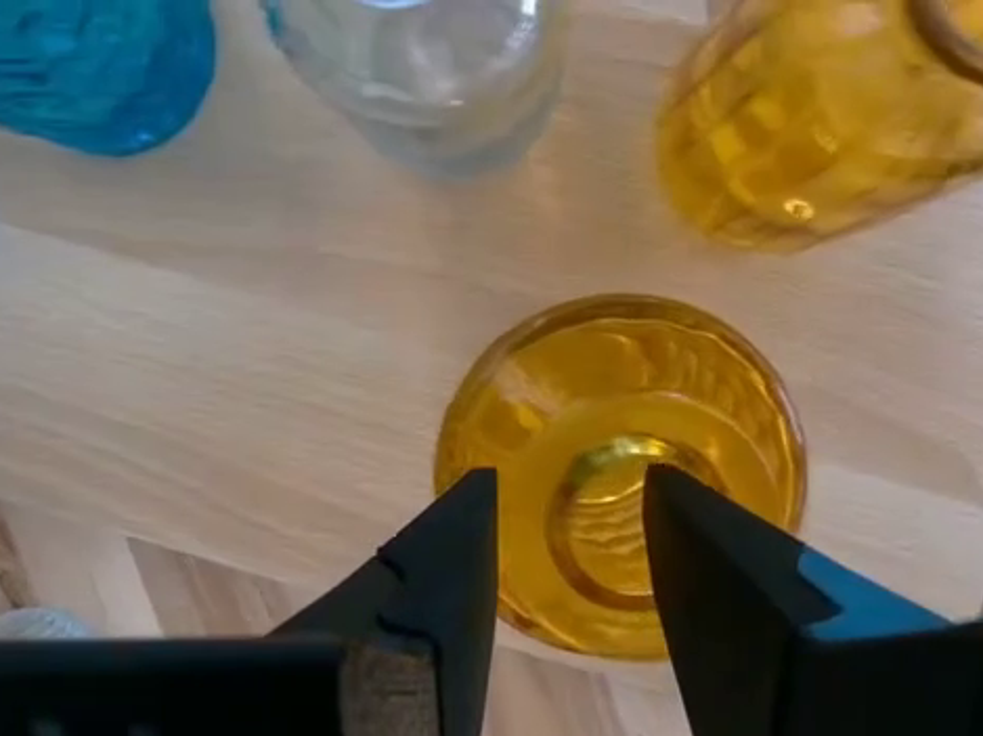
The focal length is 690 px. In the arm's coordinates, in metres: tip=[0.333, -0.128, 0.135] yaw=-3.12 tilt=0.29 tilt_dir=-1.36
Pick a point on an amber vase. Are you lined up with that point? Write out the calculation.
Amber vase: at (621, 466)
Where the gripper would land: (574, 487)
Error right in the image ≈ 0.008 m
Error up in the image ≈ 0.003 m
Image right, in the arm's axes = (cos(yaw), sin(yaw)) = (cos(-3.12), sin(-3.12)) = (-1.000, -0.022)
Image up, in the arm's axes = (-sin(yaw), cos(yaw)) = (0.022, -1.000)
Move = error right × image right + error up × image up = 0.008 × (-1.000, -0.022) + 0.003 × (0.022, -1.000) = (-0.008, -0.003) m
New position = tip + move = (0.333, -0.128) + (-0.008, -0.003) = (0.325, -0.131) m
Distance to move = √((-0.008)² + (-0.003)²) = 0.009 m
Lined up (within 0.02 m)? 0.009 < 0.02, so yes
